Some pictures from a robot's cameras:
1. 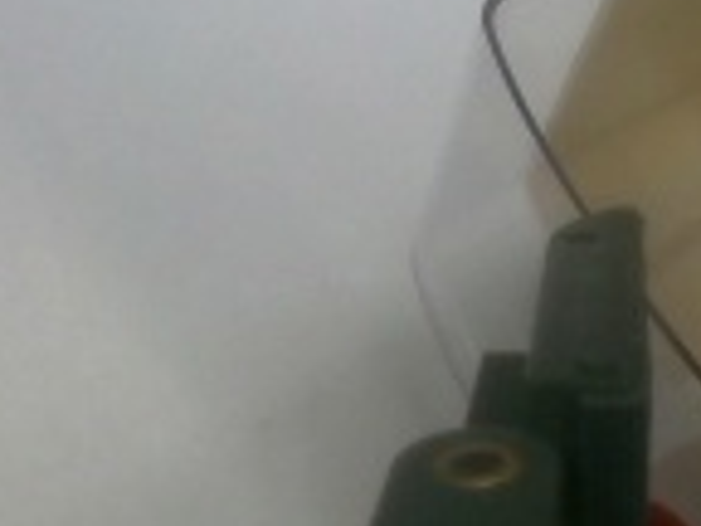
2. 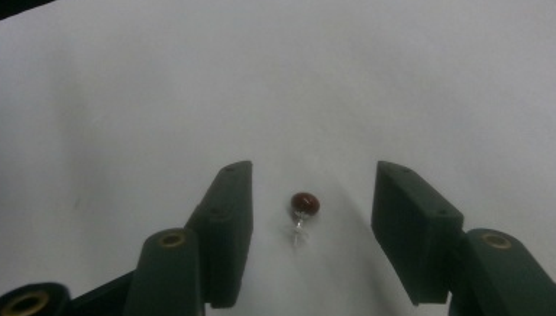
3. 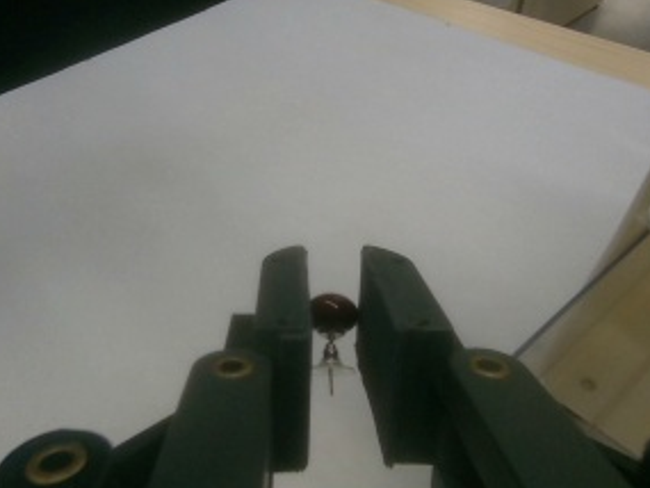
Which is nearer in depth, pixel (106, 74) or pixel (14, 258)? pixel (14, 258)
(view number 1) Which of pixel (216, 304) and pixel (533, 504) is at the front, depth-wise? pixel (533, 504)
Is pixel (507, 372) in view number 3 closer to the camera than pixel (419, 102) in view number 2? yes
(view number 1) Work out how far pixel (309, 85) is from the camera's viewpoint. roughly 215 mm
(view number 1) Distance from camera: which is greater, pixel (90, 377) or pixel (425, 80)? pixel (425, 80)
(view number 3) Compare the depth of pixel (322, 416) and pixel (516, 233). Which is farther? pixel (516, 233)
